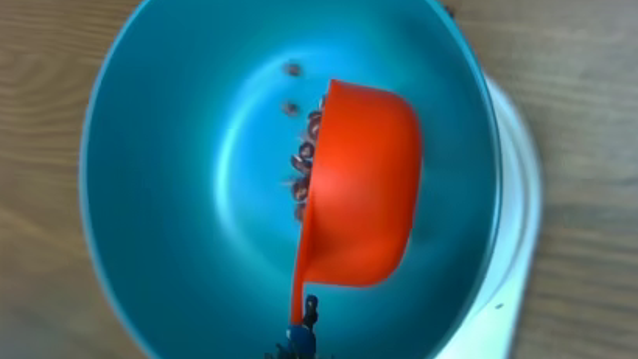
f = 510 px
How far does the camera sit from point 615,182?
A. 18.4 inches
B. 8.5 inches
=> B
what is distance of point 612,36 to the camera
A. 14.5 inches
B. 8.6 inches
C. 5.1 inches
D. 24.6 inches
=> B
Figure out whether point 184,135 or point 394,0 is nearer the camera.
A. point 394,0
B. point 184,135
=> A
Straight-line distance, point 615,182 to point 612,36?
A. 2.4 inches
B. 3.8 inches
C. 9.2 inches
D. 5.9 inches
=> A
Distance of point 557,118 from camera < 19 inches?
A. Yes
B. No
=> A
I'd like the distance from the camera to point 291,269.
A. 9.5 inches
B. 20.8 inches
=> A
how about point 434,137, is it farther than 10 inches from the camera
A. No
B. Yes
=> A
How far is it from point 394,0 over to point 291,269?
A. 5.1 inches
B. 8.1 inches
=> A
